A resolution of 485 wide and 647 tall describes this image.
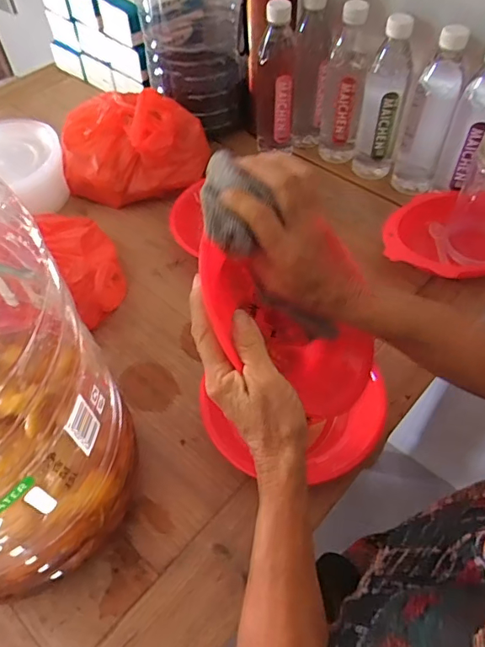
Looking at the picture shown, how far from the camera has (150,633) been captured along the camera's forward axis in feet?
1.435

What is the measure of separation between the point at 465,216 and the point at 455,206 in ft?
0.068

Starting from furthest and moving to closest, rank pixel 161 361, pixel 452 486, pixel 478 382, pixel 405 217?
pixel 452 486
pixel 405 217
pixel 161 361
pixel 478 382

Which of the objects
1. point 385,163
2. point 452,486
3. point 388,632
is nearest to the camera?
point 388,632

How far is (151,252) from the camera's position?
0.705m

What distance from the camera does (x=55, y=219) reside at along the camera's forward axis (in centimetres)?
62.0

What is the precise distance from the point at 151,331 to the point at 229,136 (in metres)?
0.416

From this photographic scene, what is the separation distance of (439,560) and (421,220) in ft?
1.596

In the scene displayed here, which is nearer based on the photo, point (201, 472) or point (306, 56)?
point (201, 472)

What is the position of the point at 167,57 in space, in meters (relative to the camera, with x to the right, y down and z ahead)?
(-0.111, -0.397, 0.741)

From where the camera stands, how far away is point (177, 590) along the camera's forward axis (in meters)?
0.456

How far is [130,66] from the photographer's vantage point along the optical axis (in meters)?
0.854

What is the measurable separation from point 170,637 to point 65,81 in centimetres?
95.6

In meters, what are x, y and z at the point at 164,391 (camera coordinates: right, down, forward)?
(-0.090, 0.078, 0.573)

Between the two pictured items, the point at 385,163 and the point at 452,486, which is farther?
the point at 452,486

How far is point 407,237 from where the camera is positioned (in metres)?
0.710

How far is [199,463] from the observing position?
1.726 feet

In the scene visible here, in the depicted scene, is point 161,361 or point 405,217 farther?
point 405,217

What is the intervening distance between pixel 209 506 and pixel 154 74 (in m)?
0.651

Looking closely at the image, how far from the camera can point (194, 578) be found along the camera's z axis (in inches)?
18.12

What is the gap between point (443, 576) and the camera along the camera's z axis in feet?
1.059

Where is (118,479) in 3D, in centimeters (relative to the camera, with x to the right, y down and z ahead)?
(-10.9, 13.6, 43.4)

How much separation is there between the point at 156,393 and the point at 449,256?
0.428 m
